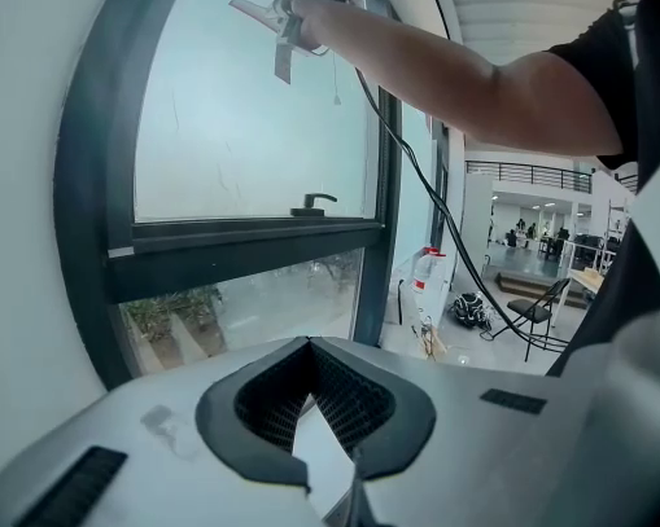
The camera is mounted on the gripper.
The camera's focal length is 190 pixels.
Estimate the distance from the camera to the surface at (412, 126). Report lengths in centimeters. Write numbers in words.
one hundred twenty-six centimetres
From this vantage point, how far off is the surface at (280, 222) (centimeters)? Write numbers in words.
forty centimetres
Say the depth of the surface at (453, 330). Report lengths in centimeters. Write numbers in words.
one hundred ninety-three centimetres
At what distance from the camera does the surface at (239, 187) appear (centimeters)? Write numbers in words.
thirty-six centimetres
